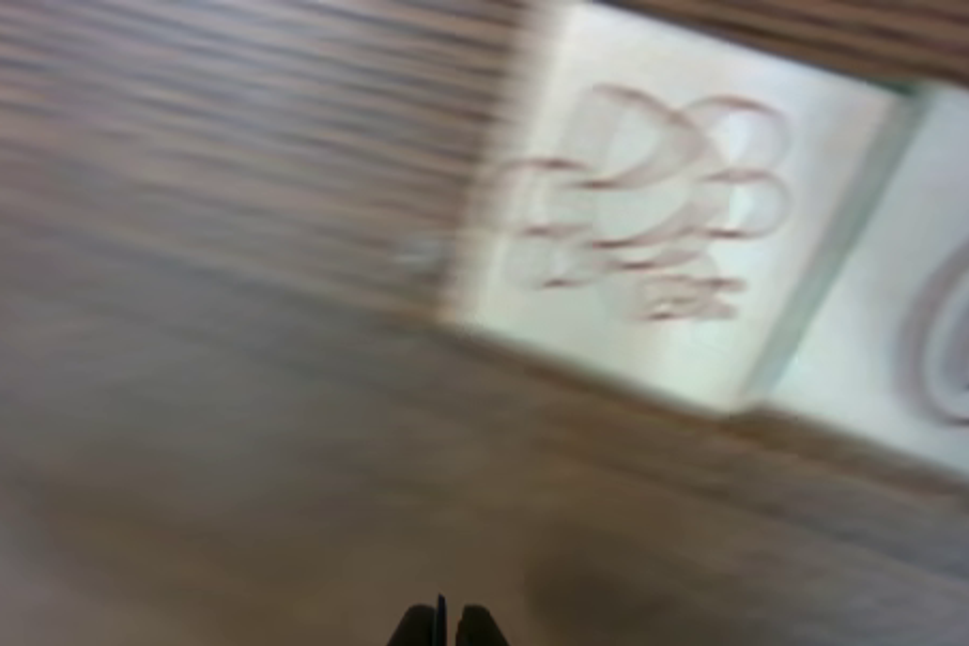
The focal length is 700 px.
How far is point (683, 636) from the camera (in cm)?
11.4
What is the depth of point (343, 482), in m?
0.117
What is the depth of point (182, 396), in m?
0.118
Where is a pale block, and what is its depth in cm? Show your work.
Location: (681, 150)
Edge pixels: (608, 375), (723, 43)
Size in pixels = √((723 − 608)² + (375 − 43)²) = 351 px
Actual size ≈ 2.9 cm
Depth = focal length × actual size ÷ size in pixels = 700 × 2.9 ÷ 351 = 5.8 cm
